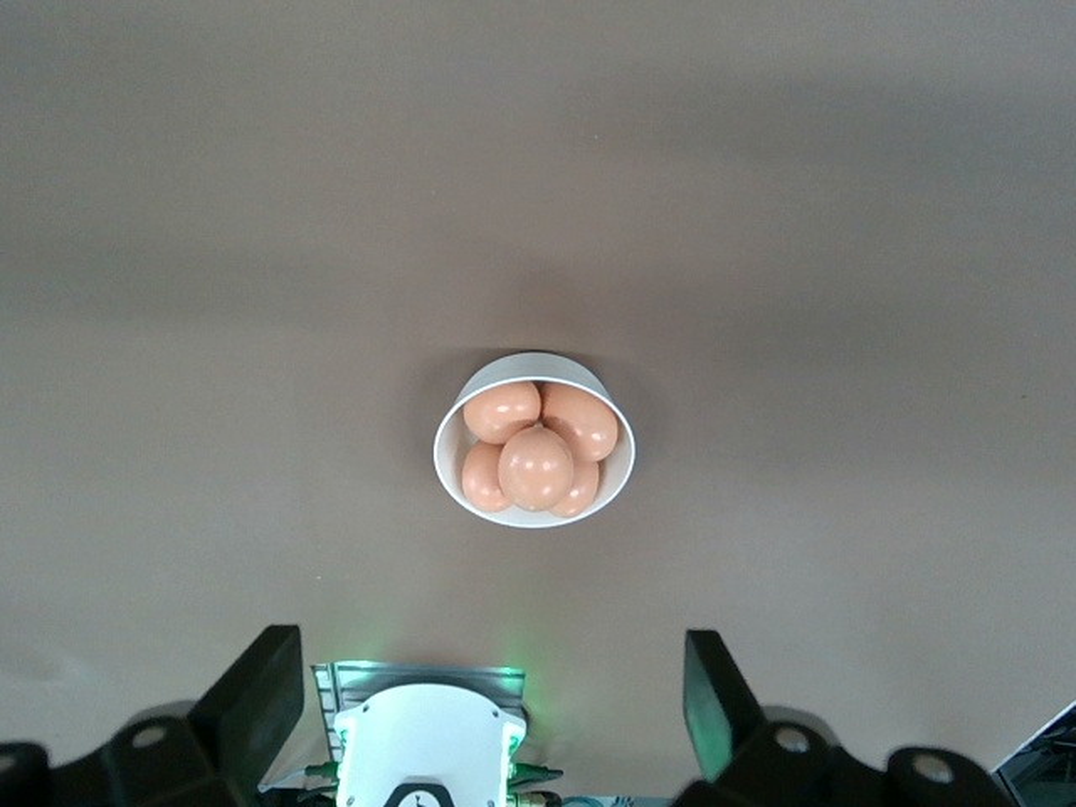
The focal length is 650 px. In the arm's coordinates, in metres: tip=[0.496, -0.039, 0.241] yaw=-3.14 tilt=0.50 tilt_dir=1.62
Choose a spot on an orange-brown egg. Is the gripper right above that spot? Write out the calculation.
Orange-brown egg: pixel (574, 412)
Spot straight below the gripper: (506, 264)
Gap right in the image ≈ 0.036 m
Gap up in the image ≈ -0.071 m
Image right, in the arm's axes = (cos(yaw), sin(yaw)) = (cos(-3.14), sin(-3.14)) = (-1.000, -0.002)
Image up, in the arm's axes = (-sin(yaw), cos(yaw)) = (0.002, -1.000)
Move = gap right × image right + gap up × image up = 0.036 × (-1.000, -0.002) + (-0.071) × (0.002, -1.000) = (-0.036, 0.071) m
New position = tip + move = (0.496, -0.039) + (-0.036, 0.071) = (0.460, 0.032) m
Distance to move = √((-0.036)² + 0.071²) = 0.080 m
Lined up (within 0.02 m)? 0.080 ≥ 0.02, so no
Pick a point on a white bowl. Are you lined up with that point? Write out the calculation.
White bowl: pixel (454, 441)
Spot straight below the gripper: (506, 264)
Gap right in the image ≈ -0.035 m
Gap up in the image ≈ -0.104 m
Image right, in the arm's axes = (cos(yaw), sin(yaw)) = (cos(-3.14), sin(-3.14)) = (-1.000, -0.002)
Image up, in the arm's axes = (-sin(yaw), cos(yaw)) = (0.002, -1.000)
Move = gap right × image right + gap up × image up = -0.035 × (-1.000, -0.002) + (-0.104) × (0.002, -1.000) = (0.035, 0.104) m
New position = tip + move = (0.496, -0.039) + (0.035, 0.104) = (0.531, 0.065) m
Distance to move = √(0.035² + 0.104²) = 0.110 m
Lined up (within 0.02 m)? 0.110 ≥ 0.02, so no
